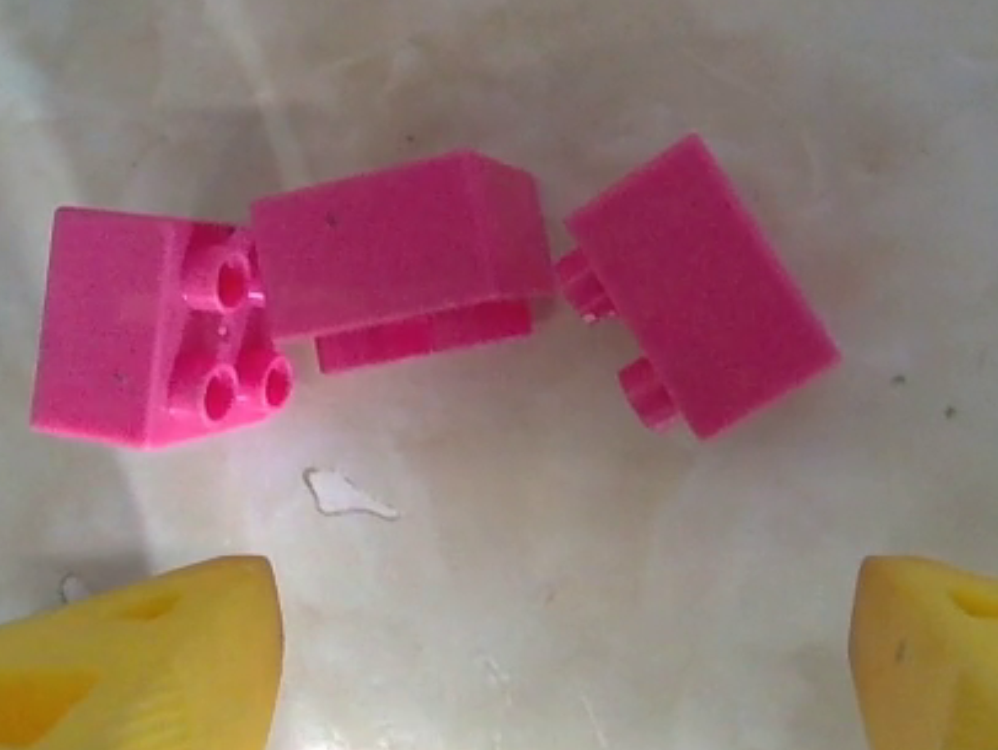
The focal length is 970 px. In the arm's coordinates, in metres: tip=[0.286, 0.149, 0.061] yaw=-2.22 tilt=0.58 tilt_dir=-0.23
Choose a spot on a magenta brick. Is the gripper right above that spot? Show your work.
Magenta brick: at (421, 256)
Going straight down, the gripper lands at: (655, 503)
Error right in the image ≈ -0.024 m
Error up in the image ≈ 0.035 m
Image right, in the arm's axes = (cos(yaw), sin(yaw)) = (cos(-2.22), sin(-2.22)) = (-0.605, -0.797)
Image up, in the arm's axes = (-sin(yaw), cos(yaw)) = (0.797, -0.605)
Move = error right × image right + error up × image up = -0.024 × (-0.605, -0.797) + 0.035 × (0.797, -0.605) = (0.042, -0.002) m
New position = tip + move = (0.286, 0.149) + (0.042, -0.002) = (0.328, 0.147) m
Distance to move = √(0.042² + (-0.002)²) = 0.042 m
Lined up (within 0.02 m)? 0.042 ≥ 0.02, so no
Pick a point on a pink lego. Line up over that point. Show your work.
Pink lego: at (672, 256)
Going straight down, the gripper lands at: (655, 503)
Error right in the image ≈ 0.008 m
Error up in the image ≈ 0.035 m
Image right, in the arm's axes = (cos(yaw), sin(yaw)) = (cos(-2.22), sin(-2.22)) = (-0.605, -0.797)
Image up, in the arm's axes = (-sin(yaw), cos(yaw)) = (0.797, -0.605)
Move = error right × image right + error up × image up = 0.008 × (-0.605, -0.797) + 0.035 × (0.797, -0.605) = (0.023, -0.028) m
New position = tip + move = (0.286, 0.149) + (0.023, -0.028) = (0.309, 0.121) m
Distance to move = √(0.023² + (-0.028)²) = 0.036 m
Lined up before the move (within 0.02 m)? 0.036 ≥ 0.02, so no
